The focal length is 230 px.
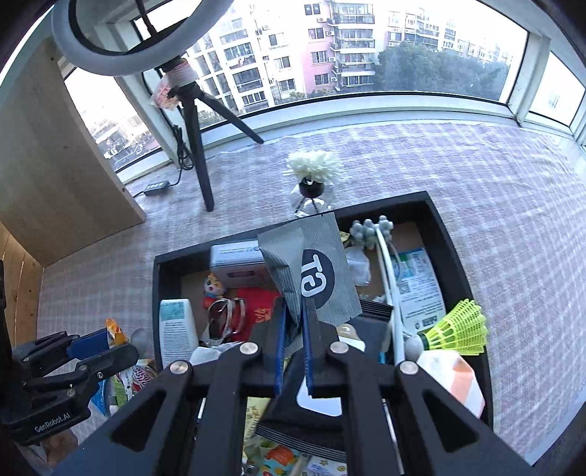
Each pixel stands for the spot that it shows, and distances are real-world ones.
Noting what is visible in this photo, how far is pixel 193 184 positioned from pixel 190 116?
0.141 metres

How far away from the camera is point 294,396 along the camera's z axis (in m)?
0.145

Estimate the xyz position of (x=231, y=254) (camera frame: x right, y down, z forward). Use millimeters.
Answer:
(-56, 15, 205)

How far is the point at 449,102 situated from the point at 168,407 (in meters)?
0.608

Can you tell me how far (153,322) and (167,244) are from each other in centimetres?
13.6

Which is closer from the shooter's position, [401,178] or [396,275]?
[396,275]

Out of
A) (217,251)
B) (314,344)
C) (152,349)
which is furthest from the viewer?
(152,349)

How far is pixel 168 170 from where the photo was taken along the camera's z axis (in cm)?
39.4

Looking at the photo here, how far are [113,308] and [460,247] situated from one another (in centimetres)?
53.5

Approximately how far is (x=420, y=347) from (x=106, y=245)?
1.729ft

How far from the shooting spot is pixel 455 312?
16.4 centimetres

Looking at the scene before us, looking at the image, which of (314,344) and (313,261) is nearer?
(314,344)

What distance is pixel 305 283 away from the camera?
12.6 cm

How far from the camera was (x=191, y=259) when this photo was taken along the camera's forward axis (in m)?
0.252

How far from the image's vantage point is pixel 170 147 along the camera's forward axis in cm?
34.6

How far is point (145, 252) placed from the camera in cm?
31.5

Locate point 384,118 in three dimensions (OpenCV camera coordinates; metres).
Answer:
(0.172, -0.227, 0.365)

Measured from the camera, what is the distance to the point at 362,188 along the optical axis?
0.301 m

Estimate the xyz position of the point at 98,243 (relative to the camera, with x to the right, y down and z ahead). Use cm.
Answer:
(-41.1, 0.8, 35.2)

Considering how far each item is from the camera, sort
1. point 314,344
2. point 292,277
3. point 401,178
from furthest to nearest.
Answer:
point 401,178, point 292,277, point 314,344

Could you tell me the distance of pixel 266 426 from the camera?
13.4 cm

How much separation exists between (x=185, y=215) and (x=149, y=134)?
0.704ft

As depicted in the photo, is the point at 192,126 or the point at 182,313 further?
the point at 192,126
